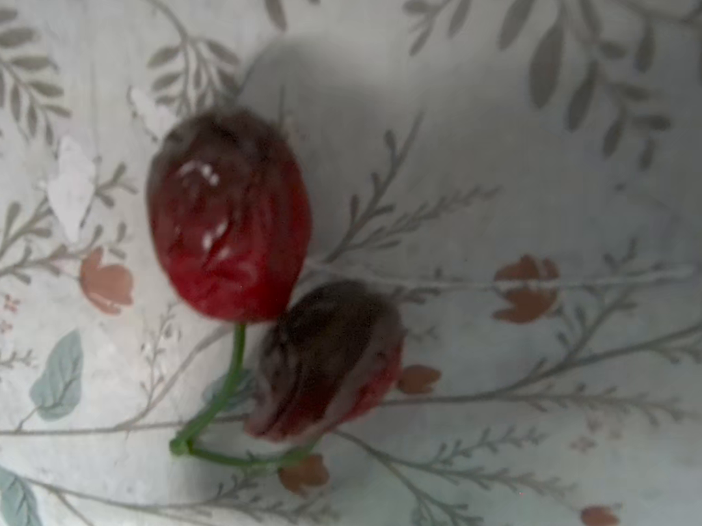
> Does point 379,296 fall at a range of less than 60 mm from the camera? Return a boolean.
False
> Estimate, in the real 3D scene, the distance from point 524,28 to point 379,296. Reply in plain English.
The distance separating point 524,28 and point 379,296 is roughly 46 mm.
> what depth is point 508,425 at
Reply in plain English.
The camera sees point 508,425 at a depth of 96 mm.
